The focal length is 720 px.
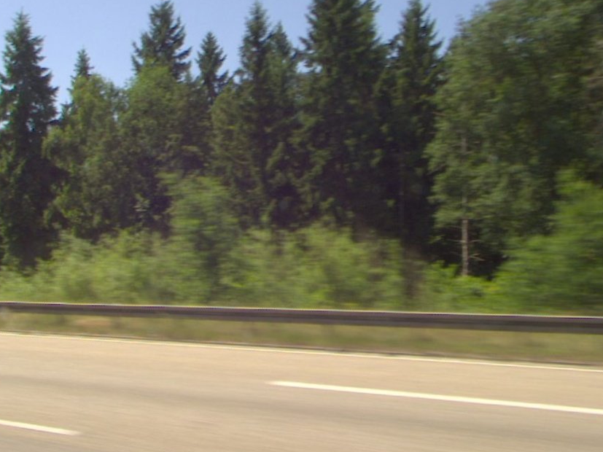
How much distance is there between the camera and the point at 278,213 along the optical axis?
5035 cm

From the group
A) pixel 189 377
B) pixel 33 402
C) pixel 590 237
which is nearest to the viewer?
pixel 33 402

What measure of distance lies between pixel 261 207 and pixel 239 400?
42.5 m

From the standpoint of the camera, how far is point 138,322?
58.5 ft

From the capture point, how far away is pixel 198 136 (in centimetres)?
5827

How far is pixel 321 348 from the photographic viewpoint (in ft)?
48.5

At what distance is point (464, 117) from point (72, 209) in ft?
119

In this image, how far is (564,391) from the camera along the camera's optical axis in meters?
9.89

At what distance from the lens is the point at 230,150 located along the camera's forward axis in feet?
171

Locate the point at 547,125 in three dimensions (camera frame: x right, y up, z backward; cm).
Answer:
(1157, 457, -3598)

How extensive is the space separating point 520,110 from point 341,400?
3205 cm

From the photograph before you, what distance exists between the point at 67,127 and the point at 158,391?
6204cm

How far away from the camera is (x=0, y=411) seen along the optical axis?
24.7ft

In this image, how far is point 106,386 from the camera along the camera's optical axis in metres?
9.50

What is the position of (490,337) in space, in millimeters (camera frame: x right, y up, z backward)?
(3648, -2103, -14389)

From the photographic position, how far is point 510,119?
1480 inches

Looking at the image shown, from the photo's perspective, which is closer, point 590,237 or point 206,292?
point 590,237

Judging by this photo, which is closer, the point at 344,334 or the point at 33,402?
the point at 33,402

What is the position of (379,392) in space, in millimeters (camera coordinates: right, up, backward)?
(1004, -2107, -9481)

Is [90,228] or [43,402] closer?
[43,402]

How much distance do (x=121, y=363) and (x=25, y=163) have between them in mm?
55422

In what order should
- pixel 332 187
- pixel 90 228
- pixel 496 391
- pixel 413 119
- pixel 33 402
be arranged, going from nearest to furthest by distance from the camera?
pixel 33 402 → pixel 496 391 → pixel 332 187 → pixel 413 119 → pixel 90 228

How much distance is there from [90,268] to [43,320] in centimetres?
563
